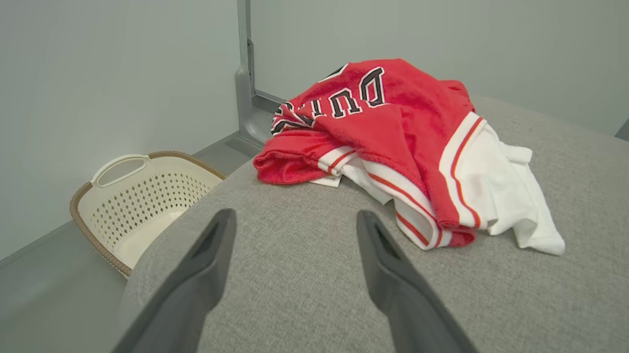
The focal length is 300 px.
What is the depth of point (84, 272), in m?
0.557
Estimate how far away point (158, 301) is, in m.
0.068
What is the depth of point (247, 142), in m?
0.838
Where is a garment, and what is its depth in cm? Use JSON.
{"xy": [384, 127], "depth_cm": 24.5}
